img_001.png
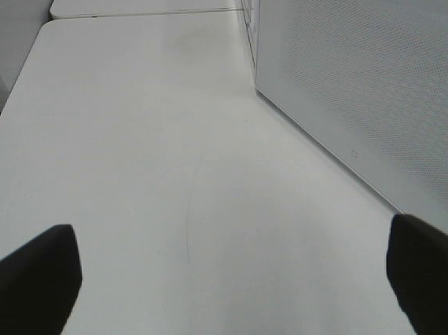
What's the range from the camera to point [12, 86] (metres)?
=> Point [12, 86] has a depth from the camera of 0.60 m.
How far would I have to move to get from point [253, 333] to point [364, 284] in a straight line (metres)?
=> The straight-line distance between point [253, 333] and point [364, 284] is 0.12 m.
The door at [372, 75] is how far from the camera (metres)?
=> From the lens, the door at [372, 75] is about 0.36 m away.
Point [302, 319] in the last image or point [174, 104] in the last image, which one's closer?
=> The nearer to the camera, of point [174, 104] in the last image and point [302, 319] in the last image, is point [302, 319] in the last image.
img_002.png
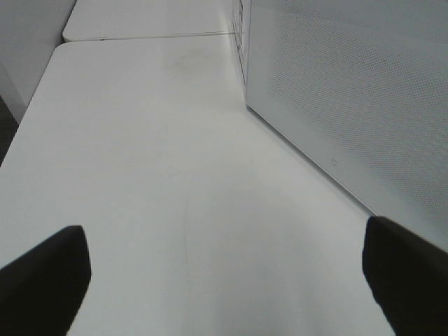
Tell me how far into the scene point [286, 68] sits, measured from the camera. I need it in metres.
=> The camera sees point [286, 68] at a depth of 0.44 m.
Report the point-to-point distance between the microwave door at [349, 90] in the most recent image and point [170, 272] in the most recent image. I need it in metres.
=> The Euclidean distance from the microwave door at [349, 90] in the most recent image to point [170, 272] in the most recent image measures 0.28 m.
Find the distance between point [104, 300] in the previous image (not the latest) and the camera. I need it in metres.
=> The depth of point [104, 300] in the previous image (not the latest) is 0.38 m.
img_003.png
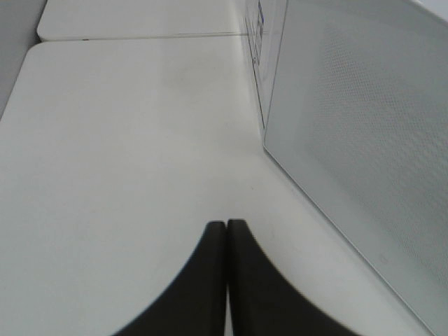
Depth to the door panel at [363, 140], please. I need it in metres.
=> The door panel at [363, 140] has a depth from the camera of 0.27 m.
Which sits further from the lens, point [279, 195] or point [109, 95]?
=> When point [109, 95] and point [279, 195] are compared by camera distance, the farther is point [109, 95].
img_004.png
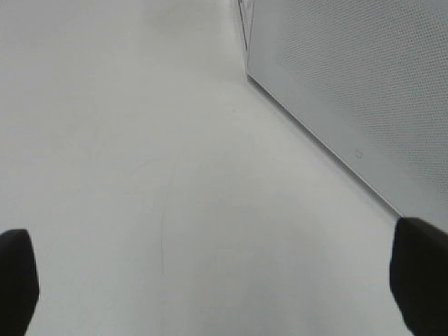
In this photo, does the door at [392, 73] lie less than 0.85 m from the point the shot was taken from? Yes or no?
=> yes
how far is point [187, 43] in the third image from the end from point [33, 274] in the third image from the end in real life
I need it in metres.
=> Point [33, 274] in the third image from the end and point [187, 43] in the third image from the end are 0.67 m apart.
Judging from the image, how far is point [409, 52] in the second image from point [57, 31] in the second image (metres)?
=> Going straight from point [409, 52] in the second image to point [57, 31] in the second image covers 0.69 m.
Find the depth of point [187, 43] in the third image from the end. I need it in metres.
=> In camera coordinates, point [187, 43] in the third image from the end has a depth of 0.71 m.
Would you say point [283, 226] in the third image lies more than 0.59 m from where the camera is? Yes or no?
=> no
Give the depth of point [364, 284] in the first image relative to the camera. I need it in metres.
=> From the lens, point [364, 284] in the first image is about 0.38 m away.
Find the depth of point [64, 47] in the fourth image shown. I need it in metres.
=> Relative to the camera, point [64, 47] in the fourth image shown sits at a depth of 0.56 m.
